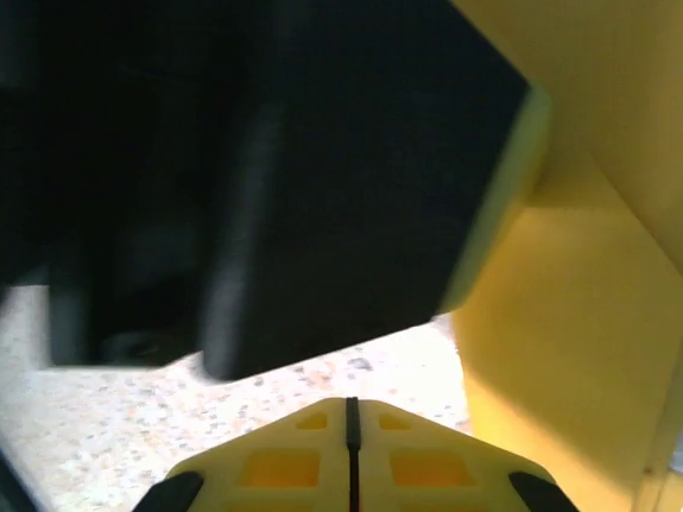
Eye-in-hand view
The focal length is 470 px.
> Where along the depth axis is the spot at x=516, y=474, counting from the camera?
62 mm.
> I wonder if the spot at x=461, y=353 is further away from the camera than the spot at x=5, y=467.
No.
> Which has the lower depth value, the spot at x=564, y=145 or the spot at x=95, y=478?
The spot at x=564, y=145.
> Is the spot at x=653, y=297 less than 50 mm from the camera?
No.
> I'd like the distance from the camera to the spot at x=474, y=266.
69 mm.
